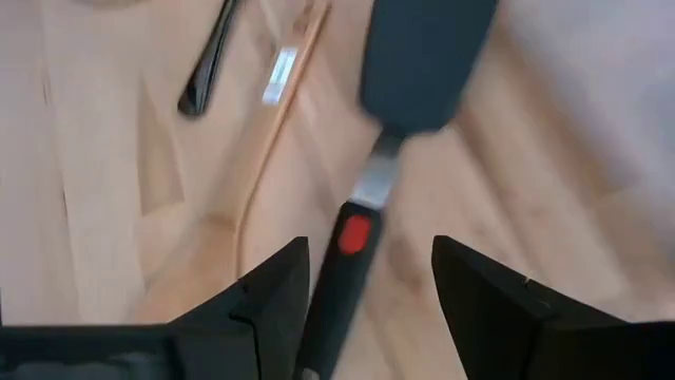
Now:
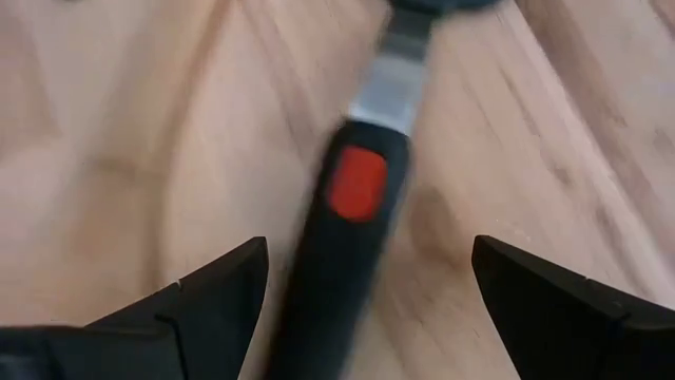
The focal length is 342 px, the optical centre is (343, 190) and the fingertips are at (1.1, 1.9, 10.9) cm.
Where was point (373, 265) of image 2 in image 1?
[364, 279]
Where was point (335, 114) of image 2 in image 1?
[345, 193]
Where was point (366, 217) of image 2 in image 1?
[359, 253]
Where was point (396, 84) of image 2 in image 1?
[378, 179]
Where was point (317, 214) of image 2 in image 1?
[331, 255]
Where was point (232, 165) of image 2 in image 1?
[284, 221]
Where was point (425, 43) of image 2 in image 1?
[396, 156]
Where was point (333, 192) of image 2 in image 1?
[342, 240]
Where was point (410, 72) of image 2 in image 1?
[387, 172]
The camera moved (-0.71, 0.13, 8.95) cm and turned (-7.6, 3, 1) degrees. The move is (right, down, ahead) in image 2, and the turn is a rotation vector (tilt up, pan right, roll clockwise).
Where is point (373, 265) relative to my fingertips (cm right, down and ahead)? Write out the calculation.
In image 1: (364, 279)
Lens distortion: small
Corrected for the turn = (364, 279) rotated by (7.6, -3, -1) degrees = (347, 232)
Shift in y = 232 - 265 = -33 px
Pixels from centre = 232 - 190 = 42 px
Depth = (focal length · move down - pixels from centre · move ahead) / shift = (342 · 0.13 - 42 · 8.95) / (-33) = (44.46 - 375.9) / (-33) = -331.44 / (-33) = 10.0 cm
Right of the camera = (x - centre x) · depth / focal length = (373 - 343) · 10.0 / 342 = 0.9 cm
Down from the camera = (y - centre y) · depth / focal length = (265 - 190) · 10.0 / 342 = 2.2 cm
From the fingertips = (right, down, depth) - fingertips = (0.9, 2.2, 10.0) - (1.1, 1.9, 10.9) = (-0.2, 0.3, -0.9) cm
Between the fingers? yes
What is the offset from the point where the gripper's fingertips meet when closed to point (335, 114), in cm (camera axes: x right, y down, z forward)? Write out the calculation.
In image 1: (345, 193)
Lens distortion: small
Corrected for the turn = (345, 193) rotated by (7.6, -3, -1) degrees = (327, 148)
Shift in y = 148 - 114 = 34 px
Pixels from centre = 148 - 190 = -42 px
Depth = (focal length · move down - pixels from centre · move ahead) / shift = (342 · 0.13 - (-42) · 8.95) / 34 = (44.46 - (-375.9)) / 34 = 420.36 / 34 = 12.4 cm
Right of the camera = (x - centre x) · depth / focal length = (335 - 343) · 12.4 / 342 = -0.3 cm
Down from the camera = (y - centre y) · depth / focal length = (114 - 190) · 12.4 / 342 = -2.8 cm
From the fingertips = (right, down, depth) - fingertips = (-0.3, -2.8, 12.4) - (1.1, 1.9, 10.9) = (-1.4, -4.7, 1.5) cm
Between the fingers? no
